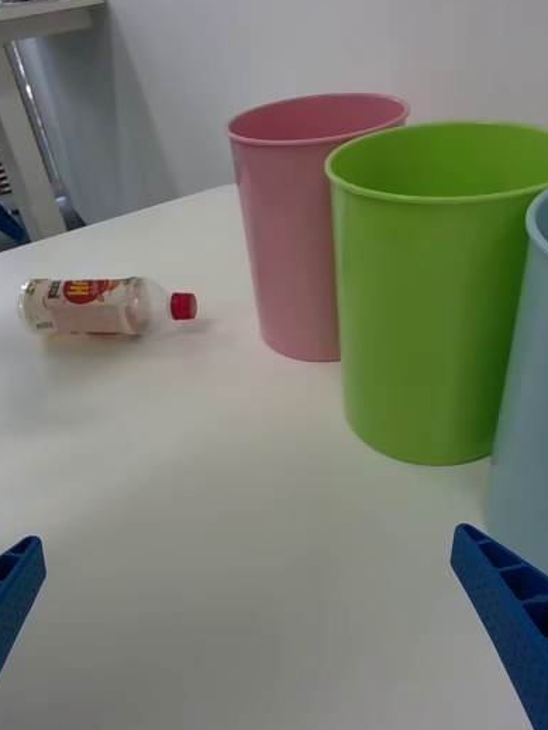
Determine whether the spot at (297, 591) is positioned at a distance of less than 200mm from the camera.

Nope

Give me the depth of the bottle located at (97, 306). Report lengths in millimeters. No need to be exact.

581mm

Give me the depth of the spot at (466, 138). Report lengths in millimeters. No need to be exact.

432mm

